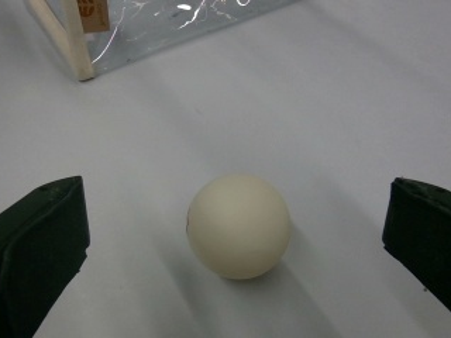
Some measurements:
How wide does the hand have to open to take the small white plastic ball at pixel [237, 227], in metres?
~0.038 m
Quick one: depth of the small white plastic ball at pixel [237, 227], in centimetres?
~10.2 cm
